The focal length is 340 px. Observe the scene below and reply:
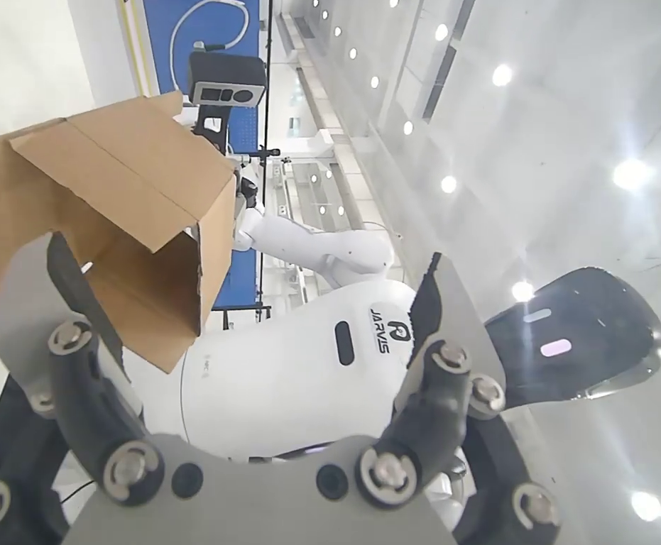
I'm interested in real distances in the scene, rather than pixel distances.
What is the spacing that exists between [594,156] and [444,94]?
225.7 centimetres

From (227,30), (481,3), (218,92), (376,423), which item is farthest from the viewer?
(481,3)

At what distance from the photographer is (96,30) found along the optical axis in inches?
68.44

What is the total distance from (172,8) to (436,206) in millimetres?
4550

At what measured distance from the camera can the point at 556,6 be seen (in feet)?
12.64

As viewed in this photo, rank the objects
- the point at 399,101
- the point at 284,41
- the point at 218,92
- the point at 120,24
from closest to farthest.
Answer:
the point at 218,92 < the point at 120,24 < the point at 399,101 < the point at 284,41

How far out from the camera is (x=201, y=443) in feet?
1.63

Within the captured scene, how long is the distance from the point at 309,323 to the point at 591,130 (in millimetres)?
4678

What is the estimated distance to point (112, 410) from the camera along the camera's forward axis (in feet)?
0.21

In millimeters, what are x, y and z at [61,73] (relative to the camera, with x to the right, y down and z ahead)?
(-435, -326, 448)

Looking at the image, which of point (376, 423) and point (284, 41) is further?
point (284, 41)

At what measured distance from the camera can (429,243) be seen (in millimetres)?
5794

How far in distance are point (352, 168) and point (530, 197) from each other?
3.12m

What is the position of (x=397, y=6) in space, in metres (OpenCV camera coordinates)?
(1.147, -4.328, 5.330)

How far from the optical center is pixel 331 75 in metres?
7.02

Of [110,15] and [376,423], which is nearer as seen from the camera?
[376,423]

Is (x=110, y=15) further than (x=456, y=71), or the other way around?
(x=456, y=71)

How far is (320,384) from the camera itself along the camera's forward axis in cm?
49.6

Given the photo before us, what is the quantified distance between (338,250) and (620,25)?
15.358 feet

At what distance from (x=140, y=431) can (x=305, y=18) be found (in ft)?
29.65

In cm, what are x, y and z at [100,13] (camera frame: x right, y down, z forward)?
(-146.3, -168.8, 177.4)

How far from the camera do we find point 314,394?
49.3 cm

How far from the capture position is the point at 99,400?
0.06 metres
